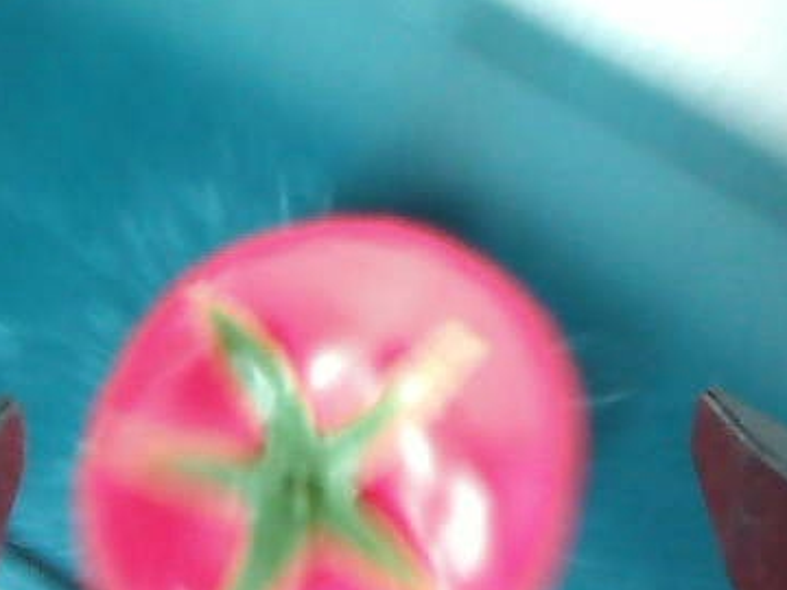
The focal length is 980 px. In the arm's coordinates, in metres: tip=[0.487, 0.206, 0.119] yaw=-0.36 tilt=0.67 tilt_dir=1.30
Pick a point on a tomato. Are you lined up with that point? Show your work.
Tomato: pixel (329, 464)
Spot straight below the gripper: (371, 432)
Error right in the picture ≈ -0.006 m
Error up in the picture ≈ -0.003 m
Picture right, in the arm's axes = (cos(yaw), sin(yaw)) = (cos(-0.36), sin(-0.36)) = (0.936, -0.352)
Picture up, in the arm's axes = (-sin(yaw), cos(yaw)) = (0.352, 0.936)
Move = error right · picture right + error up · picture up = -0.006 · (0.936, -0.352) + (-0.003) · (0.352, 0.936) = (-0.007, -0.001) m
Target = tip + move = (0.487, 0.206) + (-0.007, -0.001) = (0.480, 0.205) m
Distance to move = √((-0.007)² + (-0.001)²) = 0.007 m
Lined up (within 0.02 m)? 0.007 < 0.02, so yes
